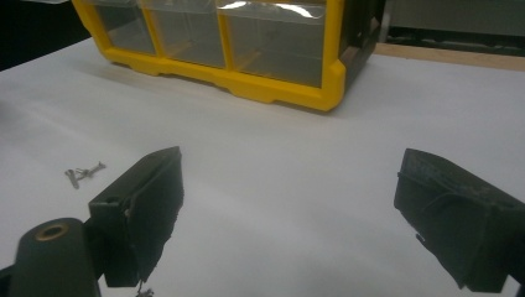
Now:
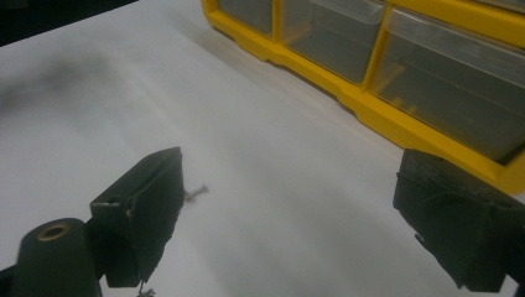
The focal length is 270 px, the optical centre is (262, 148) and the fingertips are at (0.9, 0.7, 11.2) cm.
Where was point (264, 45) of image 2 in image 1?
[151, 61]
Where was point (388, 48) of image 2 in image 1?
[230, 30]
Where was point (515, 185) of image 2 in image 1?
[331, 97]
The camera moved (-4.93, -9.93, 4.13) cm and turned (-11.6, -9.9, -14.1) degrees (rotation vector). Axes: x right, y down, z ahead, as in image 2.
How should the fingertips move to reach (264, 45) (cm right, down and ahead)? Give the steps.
In image 1: (151, 61)
Lens distortion: small
Corrected for the turn = (151, 61) rotated by (11.6, 9.9, 14.1) degrees = (226, -19)
Disparity in y = -19 - 45 = -64 px
Pixels from centre = -19 - 148 = -167 px
Depth = (focal length * move down - pixels from centre * move ahead) / disparity = (270 * (-9.93) - (-167) * 4.13) / (-64) = (-2681.1 - (-689.71)) / (-64) = -1991.39 / (-64) = 31.1 cm
Right of the camera = (x - centre x) * depth / focal length = (264 - 262) * 31.1 / 270 = 0.2 cm
Down from the camera = (y - centre y) * depth / focal length = (45 - 148) * 31.1 / 270 = -11.9 cm
From the fingertips = (right, down, depth) - fingertips = (0.2, -11.9, 31.1) - (0.9, 0.7, 11.2) = (-0.7, -12.6, 19.9) cm
Between the fingers? no
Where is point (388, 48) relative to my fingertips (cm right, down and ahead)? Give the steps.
In image 1: (230, 30)
Lens distortion: small
Corrected for the turn = (230, 30) rotated by (11.6, 9.9, 14.1) degrees = (316, -42)
Disparity in y = -42 - 48 = -90 px
Pixels from centre = -42 - 148 = -190 px
Depth = (focal length * move down - pixels from centre * move ahead) / disparity = (270 * (-9.93) - (-190) * 4.13) / (-90) = (-2681.1 - (-784.7)) / (-90) = -1896.4 / (-90) = 21.1 cm
Right of the camera = (x - centre x) * depth / focal length = (388 - 262) * 21.1 / 270 = 9.8 cm
Down from the camera = (y - centre y) * depth / focal length = (48 - 148) * 21.1 / 270 = -7.8 cm
From the fingertips = (right, down, depth) - fingertips = (9.8, -7.8, 21.1) - (0.9, 0.7, 11.2) = (8.9, -8.5, 9.9) cm
Between the fingers? no
